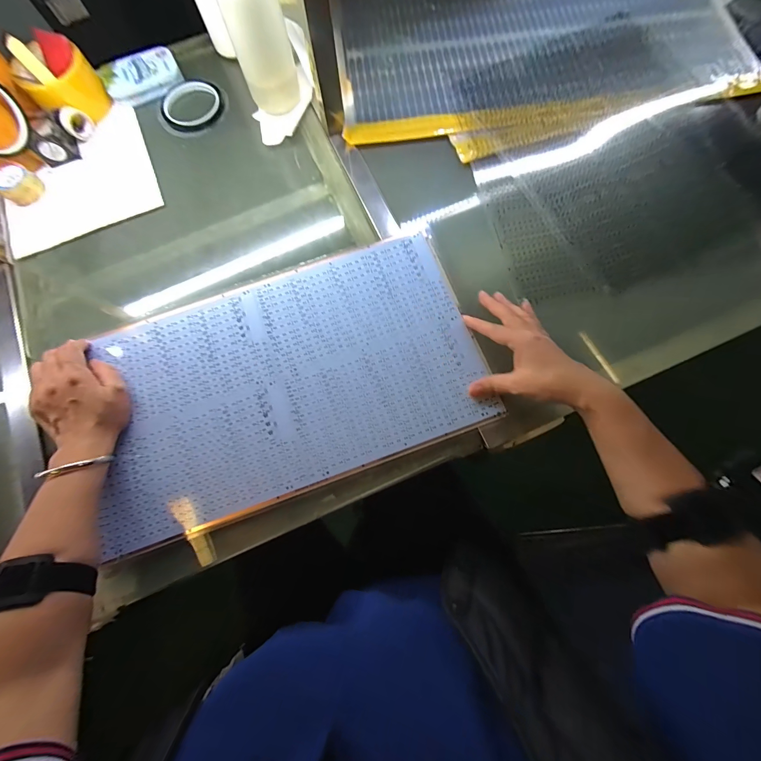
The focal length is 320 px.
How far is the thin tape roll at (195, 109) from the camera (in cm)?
48.6
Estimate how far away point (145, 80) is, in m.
0.479
